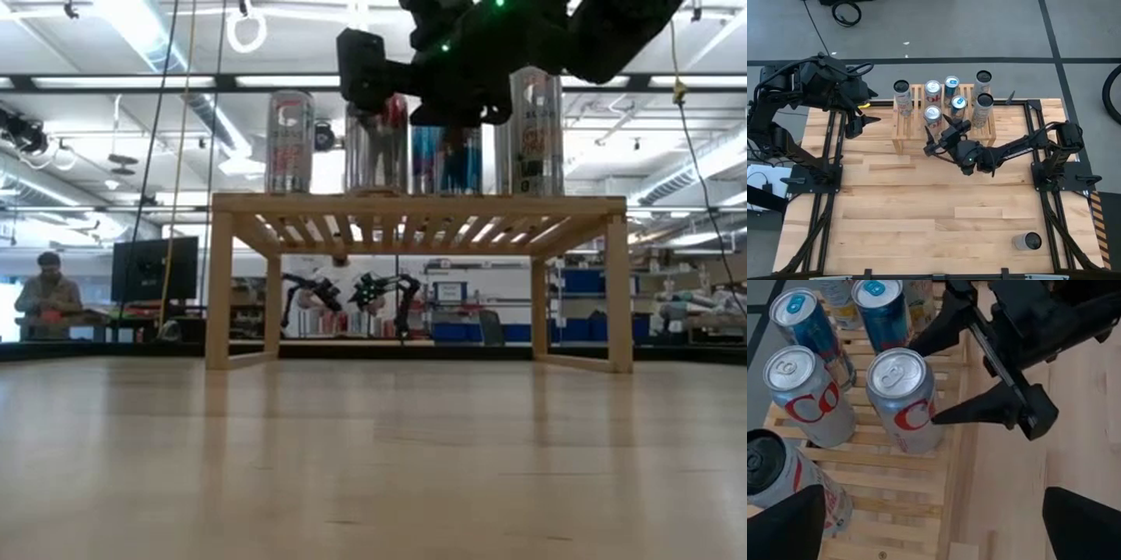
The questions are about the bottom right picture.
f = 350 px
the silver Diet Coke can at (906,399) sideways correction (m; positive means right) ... -0.015
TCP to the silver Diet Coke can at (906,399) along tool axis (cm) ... 20.3
